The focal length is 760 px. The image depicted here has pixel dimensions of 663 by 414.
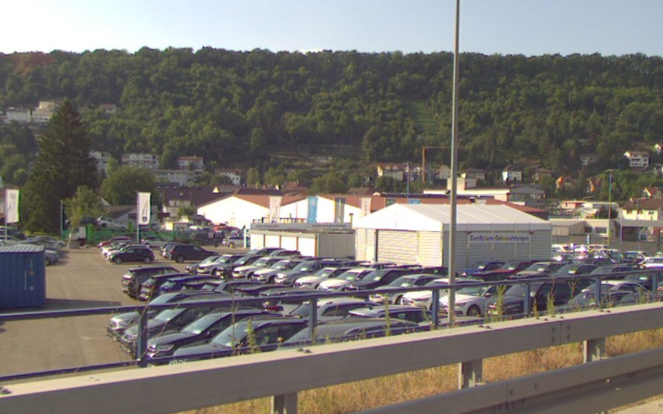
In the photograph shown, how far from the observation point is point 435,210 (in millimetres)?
55525

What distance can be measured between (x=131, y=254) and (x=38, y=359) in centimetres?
4776

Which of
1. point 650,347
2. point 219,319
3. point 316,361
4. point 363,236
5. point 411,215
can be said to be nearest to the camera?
point 650,347

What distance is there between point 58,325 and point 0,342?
3779 millimetres

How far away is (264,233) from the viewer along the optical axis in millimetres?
71688

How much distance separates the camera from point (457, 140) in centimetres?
1732

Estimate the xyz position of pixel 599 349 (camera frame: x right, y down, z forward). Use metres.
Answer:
(2.86, 1.46, 8.15)

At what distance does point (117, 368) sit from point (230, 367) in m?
4.43

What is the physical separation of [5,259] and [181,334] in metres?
18.0

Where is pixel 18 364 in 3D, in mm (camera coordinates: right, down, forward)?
(-8550, 4145, 20572)

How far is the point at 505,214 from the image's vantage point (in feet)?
192

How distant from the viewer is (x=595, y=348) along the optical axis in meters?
8.06

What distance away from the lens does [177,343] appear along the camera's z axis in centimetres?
1918

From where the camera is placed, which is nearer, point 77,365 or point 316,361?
point 316,361

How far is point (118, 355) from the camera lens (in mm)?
21934

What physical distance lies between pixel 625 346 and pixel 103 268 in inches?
2144

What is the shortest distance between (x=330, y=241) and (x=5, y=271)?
34.2m

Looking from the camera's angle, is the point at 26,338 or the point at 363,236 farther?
the point at 363,236

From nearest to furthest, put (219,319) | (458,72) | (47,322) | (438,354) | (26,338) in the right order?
(458,72), (438,354), (219,319), (26,338), (47,322)

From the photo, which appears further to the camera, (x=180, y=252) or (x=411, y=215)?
(x=180, y=252)

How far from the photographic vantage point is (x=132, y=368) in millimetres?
20015

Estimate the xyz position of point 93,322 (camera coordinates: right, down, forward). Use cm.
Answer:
(-917, 427, 2911)

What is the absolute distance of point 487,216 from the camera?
186ft
